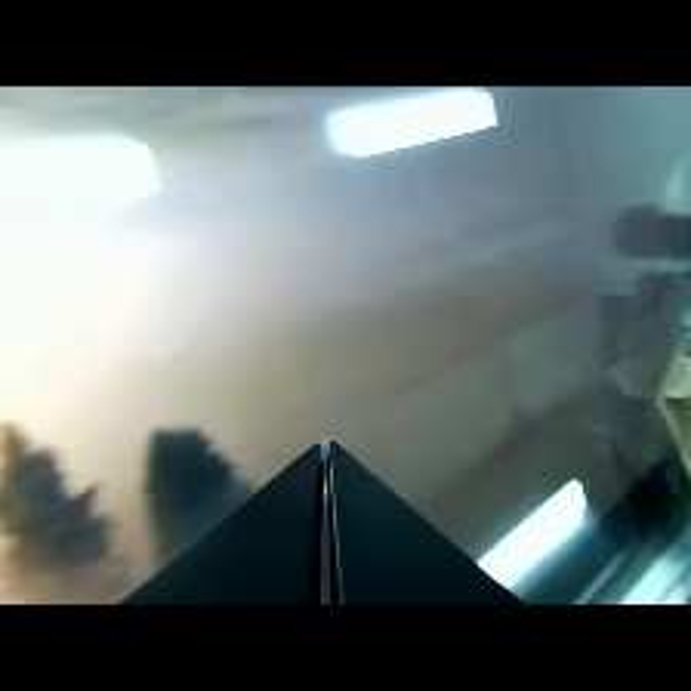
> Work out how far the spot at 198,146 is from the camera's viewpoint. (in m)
0.39
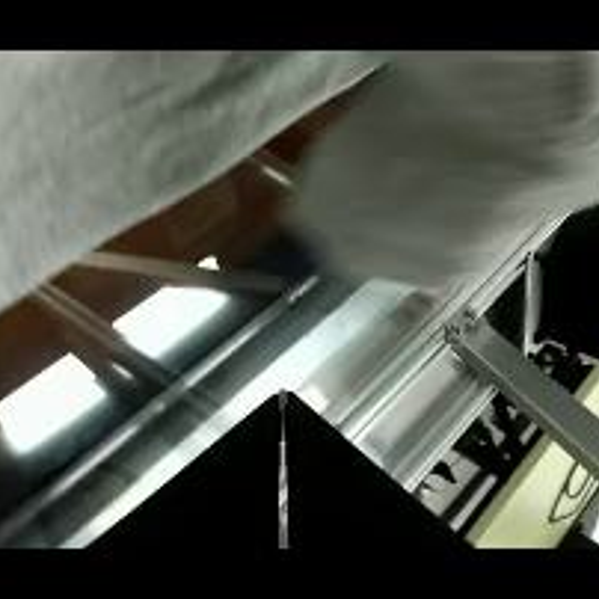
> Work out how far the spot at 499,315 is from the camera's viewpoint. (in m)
0.65
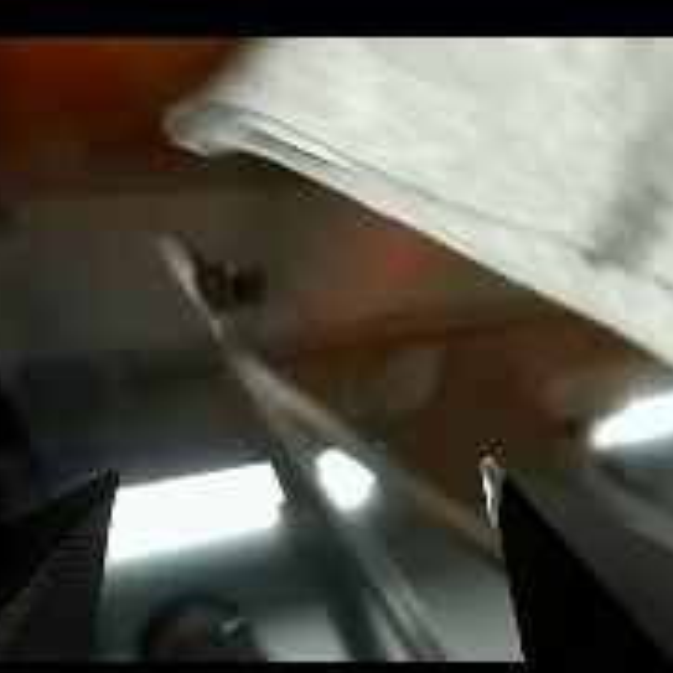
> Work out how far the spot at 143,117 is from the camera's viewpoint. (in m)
0.21
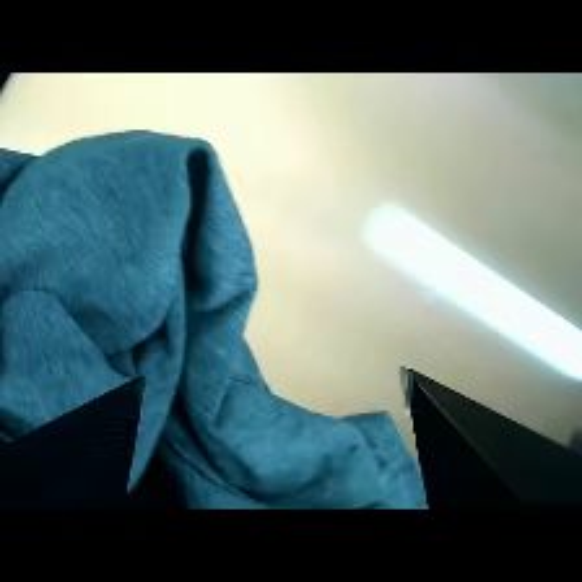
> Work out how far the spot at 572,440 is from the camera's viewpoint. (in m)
0.34
